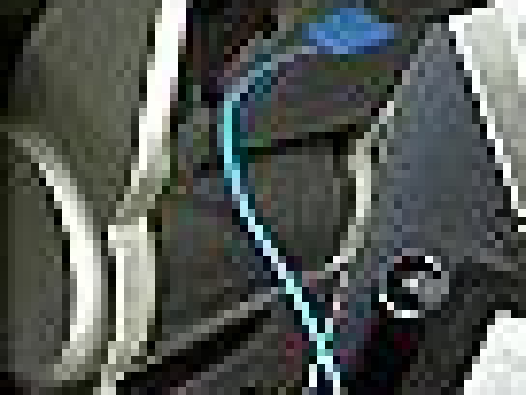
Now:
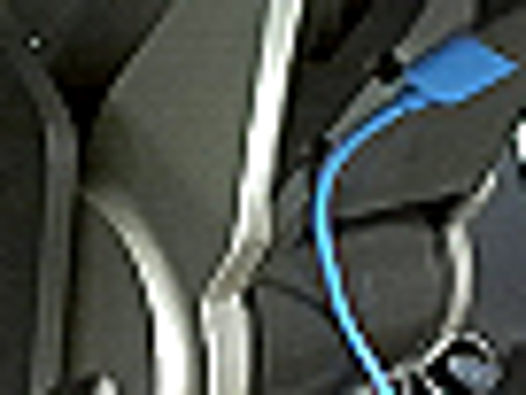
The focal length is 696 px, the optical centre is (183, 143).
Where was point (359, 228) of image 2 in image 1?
[263, 156]
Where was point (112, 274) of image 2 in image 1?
[29, 197]
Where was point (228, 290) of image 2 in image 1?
[129, 207]
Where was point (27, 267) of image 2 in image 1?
out of view
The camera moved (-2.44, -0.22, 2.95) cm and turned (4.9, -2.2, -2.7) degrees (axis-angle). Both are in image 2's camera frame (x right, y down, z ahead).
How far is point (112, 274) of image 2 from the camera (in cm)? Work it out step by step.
Match in image 1: (29, 197)
Lens distortion: small
Without the rotation = (29, 197) rotated by (-4.9, 2.2, 2.7) degrees = (52, 250)
Disparity in x = 52 - 112 = -60 px
Pixels from centre = 52 - 183 = -131 px
Depth = (focal length * move right - pixels from centre * move ahead) / disparity = (696 * (-2.44) - (-131) * 2.95) / (-60) = (-1698.24 - (-386.45)) / (-60) = -1311.79 / (-60) = 21.9 cm
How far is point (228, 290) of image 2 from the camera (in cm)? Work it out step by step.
Match in image 1: (129, 207)
Lens distortion: small
Without the rotation = (129, 207) rotated by (-4.9, 2.2, 2.7) degrees = (151, 265)
Disparity in x = 151 - 228 = -77 px
Pixels from centre = 151 - 183 = -32 px
Depth = (focal length * move right - pixels from centre * move ahead) / disparity = (696 * (-2.44) - (-32) * 2.95) / (-77) = (-1698.24 - (-94.4)) / (-77) = -1603.84 / (-77) = 20.8 cm
